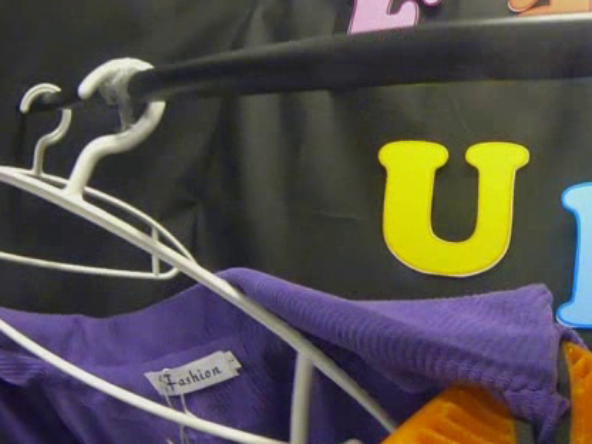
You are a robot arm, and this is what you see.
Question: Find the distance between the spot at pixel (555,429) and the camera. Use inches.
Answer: 3.6 in

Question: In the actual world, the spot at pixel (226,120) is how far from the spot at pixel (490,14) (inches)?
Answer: 30.1 in

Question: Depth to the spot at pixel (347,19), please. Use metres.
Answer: 1.142 m

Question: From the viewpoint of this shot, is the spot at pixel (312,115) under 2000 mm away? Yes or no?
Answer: yes

